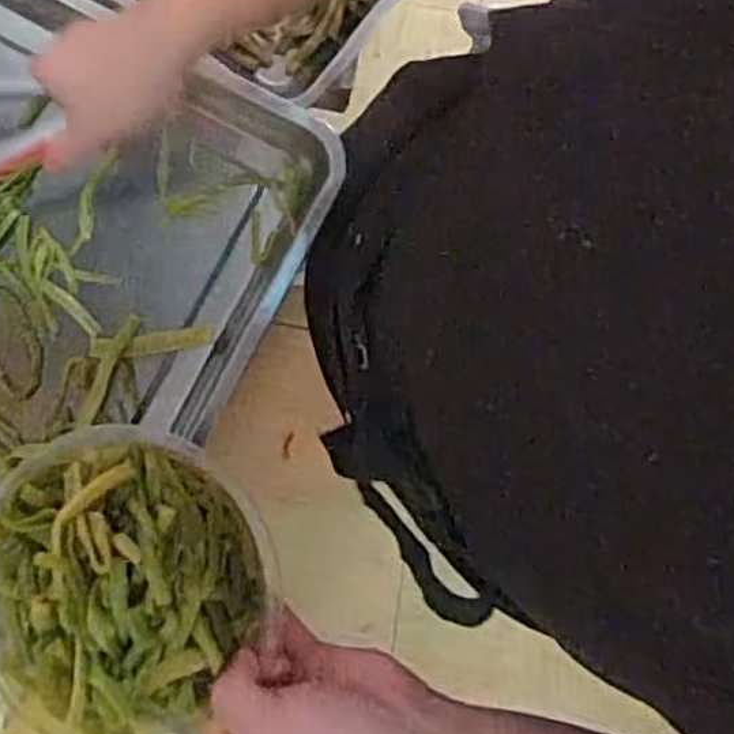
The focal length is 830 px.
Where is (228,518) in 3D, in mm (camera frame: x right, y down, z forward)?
(-77, 74, 460)

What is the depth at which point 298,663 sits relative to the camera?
44.9cm

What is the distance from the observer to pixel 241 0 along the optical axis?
37.5 cm

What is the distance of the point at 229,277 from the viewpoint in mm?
576

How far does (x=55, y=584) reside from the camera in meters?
0.429

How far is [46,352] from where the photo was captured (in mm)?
549

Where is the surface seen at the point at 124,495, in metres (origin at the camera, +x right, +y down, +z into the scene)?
(-0.126, 0.062, 0.436)

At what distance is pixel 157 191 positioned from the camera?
22.06 inches

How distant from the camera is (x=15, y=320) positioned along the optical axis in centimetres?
54.4

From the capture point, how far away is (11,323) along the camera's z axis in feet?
1.782

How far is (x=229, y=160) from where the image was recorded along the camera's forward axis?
566 millimetres

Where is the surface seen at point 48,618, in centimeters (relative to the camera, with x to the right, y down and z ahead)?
(-16.1, 12.0, 43.3)
